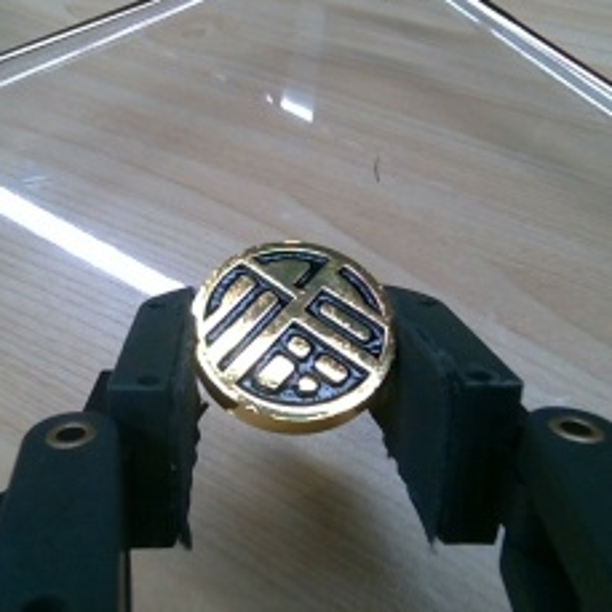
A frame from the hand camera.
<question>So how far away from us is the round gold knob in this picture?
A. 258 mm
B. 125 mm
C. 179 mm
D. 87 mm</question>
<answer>D.</answer>
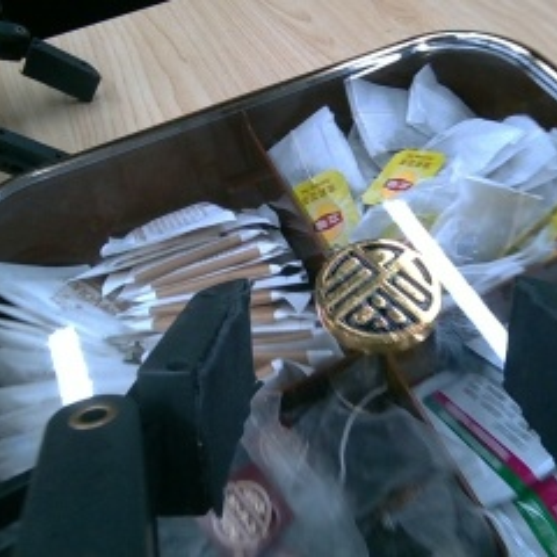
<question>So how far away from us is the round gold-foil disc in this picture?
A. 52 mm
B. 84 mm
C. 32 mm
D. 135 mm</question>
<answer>D.</answer>
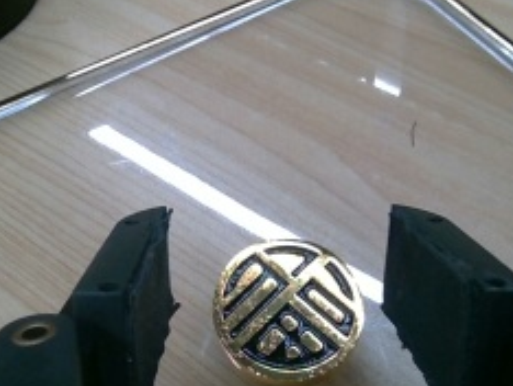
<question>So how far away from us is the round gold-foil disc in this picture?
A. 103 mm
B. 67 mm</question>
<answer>A.</answer>
